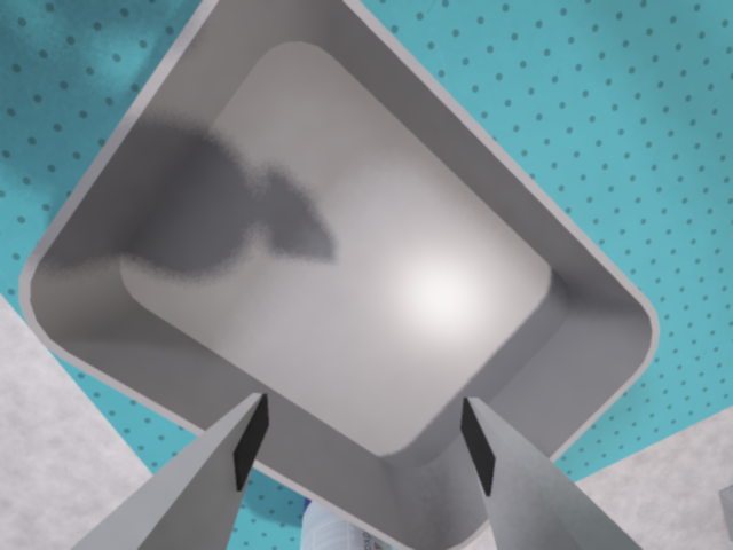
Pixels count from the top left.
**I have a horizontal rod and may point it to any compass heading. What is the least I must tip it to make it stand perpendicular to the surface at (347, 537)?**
0°

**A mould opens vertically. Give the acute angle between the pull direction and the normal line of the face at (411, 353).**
0°

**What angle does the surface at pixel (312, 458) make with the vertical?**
0°

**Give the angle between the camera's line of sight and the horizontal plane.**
75°

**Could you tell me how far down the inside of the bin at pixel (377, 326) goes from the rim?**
2.6 in

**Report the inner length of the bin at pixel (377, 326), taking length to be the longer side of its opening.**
10.8 in

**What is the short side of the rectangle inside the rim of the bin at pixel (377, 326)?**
7.7 in

